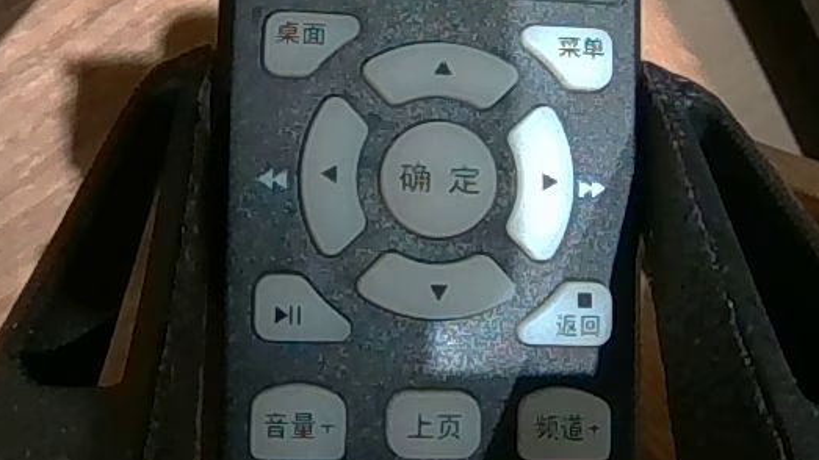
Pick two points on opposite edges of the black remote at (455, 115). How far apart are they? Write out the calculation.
True span: about 3.7 cm
Opposite edges: (220, 114), (634, 116)
Apparent span = sqrt((634 - 220)^2 + (116 - 114)^2) = 414 px
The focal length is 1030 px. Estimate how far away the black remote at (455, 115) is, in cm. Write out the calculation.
Distance from the camera = focal length * true span / apparent span = 1030 * 3.7 / 414 = 9.2 cm
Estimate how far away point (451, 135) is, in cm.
9.0
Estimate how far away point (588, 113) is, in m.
0.092
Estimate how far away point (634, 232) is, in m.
0.092
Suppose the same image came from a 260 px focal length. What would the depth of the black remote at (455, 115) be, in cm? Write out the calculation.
Distance from the camera = focal length * true span / apparent span = 260 * 3.7 / 414 = 2.3 cm
